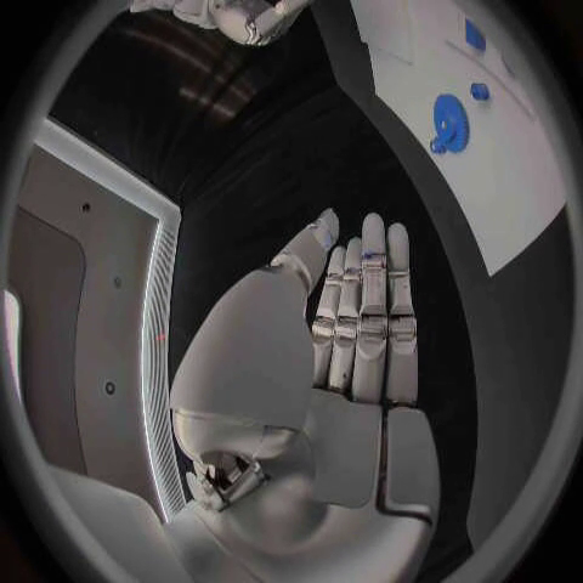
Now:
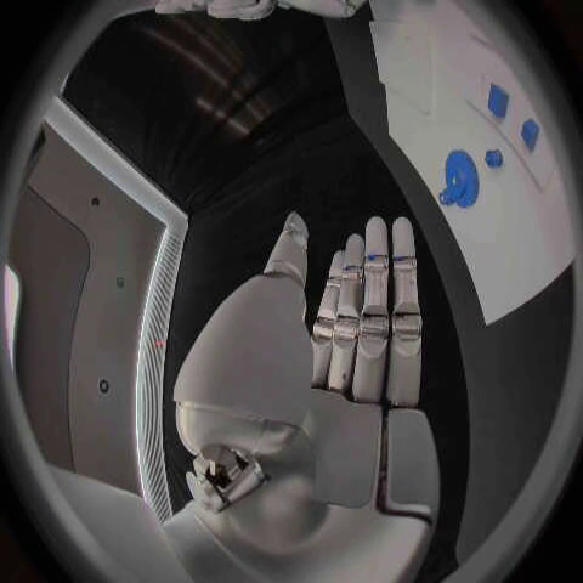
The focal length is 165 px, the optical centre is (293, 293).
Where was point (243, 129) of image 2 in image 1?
[229, 112]
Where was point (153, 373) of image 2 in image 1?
[157, 369]
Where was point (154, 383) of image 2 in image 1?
[159, 379]
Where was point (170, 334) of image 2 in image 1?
[171, 328]
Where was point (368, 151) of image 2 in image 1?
[358, 120]
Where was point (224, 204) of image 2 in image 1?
[215, 190]
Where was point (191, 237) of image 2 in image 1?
[184, 228]
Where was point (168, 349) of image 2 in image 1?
[170, 342]
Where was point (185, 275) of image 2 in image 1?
[181, 266]
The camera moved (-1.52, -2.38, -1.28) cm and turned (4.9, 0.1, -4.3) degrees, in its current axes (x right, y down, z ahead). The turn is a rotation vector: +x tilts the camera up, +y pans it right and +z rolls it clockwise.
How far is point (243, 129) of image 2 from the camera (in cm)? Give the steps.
Match in image 1: (229, 112)
Lens distortion: too large to triangulate
Estimated depth ≈ 103.4 cm
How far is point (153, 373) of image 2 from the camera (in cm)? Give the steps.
Match in image 1: (157, 369)
Lens distortion: too large to triangulate
Estimated depth ≈ 111.7 cm
